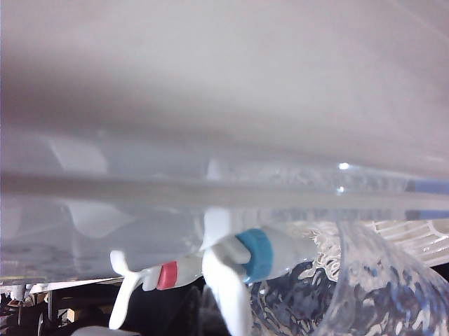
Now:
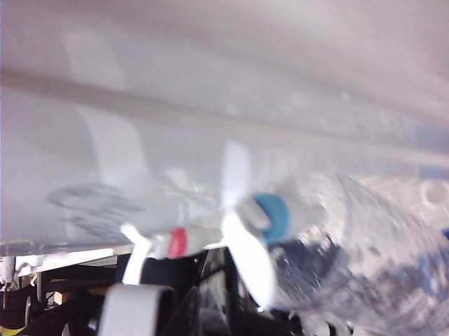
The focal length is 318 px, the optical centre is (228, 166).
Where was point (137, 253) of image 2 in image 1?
[125, 287]
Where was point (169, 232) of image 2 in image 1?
[159, 264]
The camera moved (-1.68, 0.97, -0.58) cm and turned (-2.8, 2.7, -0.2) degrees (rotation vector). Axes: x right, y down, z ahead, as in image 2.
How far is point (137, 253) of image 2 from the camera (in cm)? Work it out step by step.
Match in image 1: (125, 287)
Lens distortion: small
Without the rotation = (125, 287) rotated by (2.8, -2.7, 0.2) degrees = (110, 271)
Disparity in x = 110 - 137 = -27 px
Pixels from centre = 110 - 228 = -118 px
Depth = (focal length * move right - pixels from centre * move ahead) / disparity = (318 * (-1.68) - (-118) * (-0.58)) / (-27) = (-534.24 - 68.44) / (-27) = -602.68 / (-27) = 22.3 cm
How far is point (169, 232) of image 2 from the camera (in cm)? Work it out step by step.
Match in image 1: (159, 264)
Lens distortion: small
Without the rotation = (159, 264) rotated by (2.8, -2.7, 0.2) degrees = (144, 248)
Disparity in x = 144 - 169 = -25 px
Pixels from centre = 144 - 228 = -84 px
Depth = (focal length * move right - pixels from centre * move ahead) / disparity = (318 * (-1.68) - (-84) * (-0.58)) / (-25) = (-534.24 - 48.72) / (-25) = -582.96 / (-25) = 23.3 cm
